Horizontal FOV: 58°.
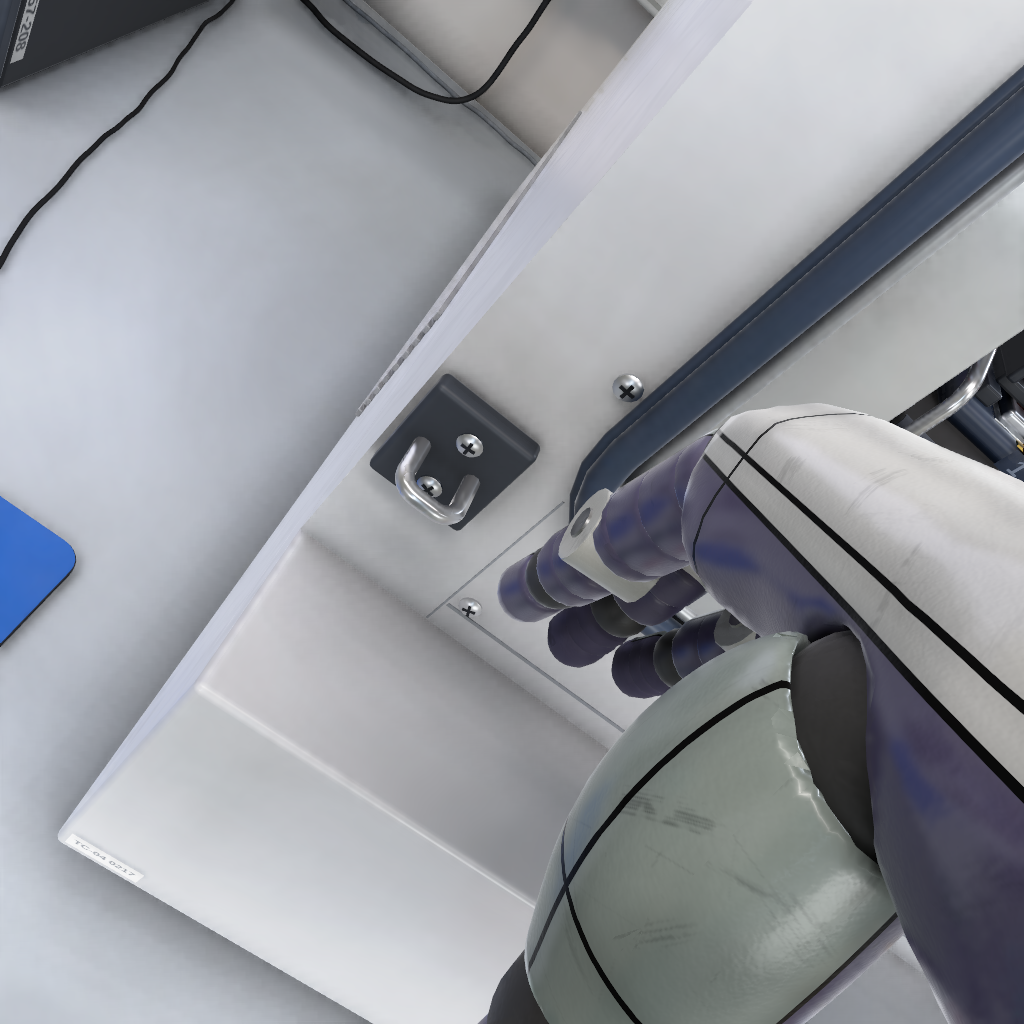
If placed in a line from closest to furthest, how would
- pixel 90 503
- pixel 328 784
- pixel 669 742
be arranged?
pixel 669 742, pixel 328 784, pixel 90 503

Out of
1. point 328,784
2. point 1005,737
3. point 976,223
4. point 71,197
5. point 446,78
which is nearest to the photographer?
point 1005,737

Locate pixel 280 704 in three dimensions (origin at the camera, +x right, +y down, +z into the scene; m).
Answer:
(-0.069, 0.058, 0.274)

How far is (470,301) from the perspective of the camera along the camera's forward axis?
0.33 meters

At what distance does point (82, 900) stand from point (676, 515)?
349mm

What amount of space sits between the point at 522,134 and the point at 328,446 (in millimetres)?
569

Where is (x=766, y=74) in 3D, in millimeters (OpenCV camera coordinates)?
(52, -89, 187)

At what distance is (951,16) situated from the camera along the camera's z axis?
172 mm

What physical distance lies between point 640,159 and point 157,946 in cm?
36.3

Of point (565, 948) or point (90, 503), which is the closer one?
point (565, 948)

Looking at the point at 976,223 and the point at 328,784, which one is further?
the point at 328,784

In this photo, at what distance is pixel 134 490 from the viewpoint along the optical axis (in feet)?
1.61

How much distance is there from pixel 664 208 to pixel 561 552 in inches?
3.53

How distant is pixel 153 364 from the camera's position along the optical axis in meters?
0.54

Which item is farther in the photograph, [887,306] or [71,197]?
[71,197]

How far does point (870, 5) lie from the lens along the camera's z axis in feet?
0.57

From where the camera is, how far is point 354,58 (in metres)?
0.87

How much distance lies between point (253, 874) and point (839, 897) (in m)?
0.30

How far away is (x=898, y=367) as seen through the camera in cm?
21.6

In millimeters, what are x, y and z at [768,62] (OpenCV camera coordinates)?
(52, -91, 185)

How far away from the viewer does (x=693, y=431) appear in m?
0.24

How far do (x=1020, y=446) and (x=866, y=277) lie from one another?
0.11 metres

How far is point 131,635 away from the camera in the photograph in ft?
1.47
